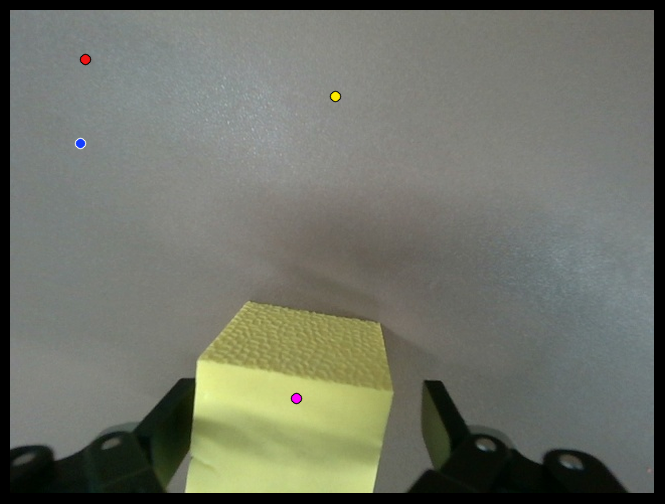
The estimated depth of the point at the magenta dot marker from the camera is 0.12 m.
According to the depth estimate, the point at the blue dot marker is 0.17 m from the camera.
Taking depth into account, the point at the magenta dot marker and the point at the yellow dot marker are 0.12 m apart.
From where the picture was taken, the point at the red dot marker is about 0.16 m away.
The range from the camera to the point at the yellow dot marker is 0.16 m.
